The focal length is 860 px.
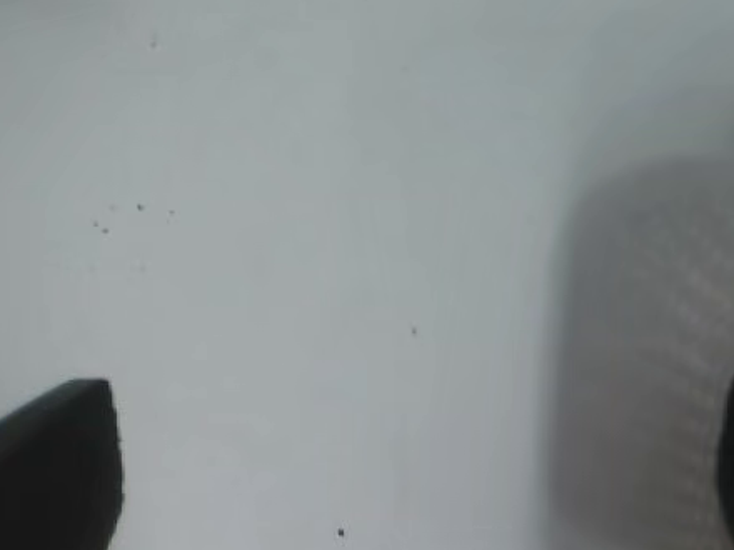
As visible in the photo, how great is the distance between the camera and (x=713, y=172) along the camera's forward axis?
297mm

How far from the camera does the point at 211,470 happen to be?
315 millimetres

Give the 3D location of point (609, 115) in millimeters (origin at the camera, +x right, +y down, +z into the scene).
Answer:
(84, -55, 292)

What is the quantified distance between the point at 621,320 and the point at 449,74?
0.108m

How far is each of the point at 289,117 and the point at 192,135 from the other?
3.2 centimetres

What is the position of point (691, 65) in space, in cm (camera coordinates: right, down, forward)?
(11.1, -7.2, 28.9)

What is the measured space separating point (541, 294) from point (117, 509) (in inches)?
8.02

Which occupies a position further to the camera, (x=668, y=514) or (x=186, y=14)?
(x=668, y=514)

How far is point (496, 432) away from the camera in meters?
0.315

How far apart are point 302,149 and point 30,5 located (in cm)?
9.4

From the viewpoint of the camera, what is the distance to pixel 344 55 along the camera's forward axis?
28.5 centimetres

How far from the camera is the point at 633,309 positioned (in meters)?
0.307

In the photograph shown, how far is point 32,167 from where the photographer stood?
29.1 centimetres

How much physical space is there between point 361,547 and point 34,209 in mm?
166

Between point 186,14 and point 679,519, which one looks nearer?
point 186,14

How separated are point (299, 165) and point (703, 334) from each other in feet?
0.519

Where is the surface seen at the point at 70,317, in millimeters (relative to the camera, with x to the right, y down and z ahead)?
(-100, 14, 302)

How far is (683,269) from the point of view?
0.304 metres

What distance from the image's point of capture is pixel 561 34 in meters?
0.285

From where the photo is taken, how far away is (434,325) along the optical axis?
306 millimetres
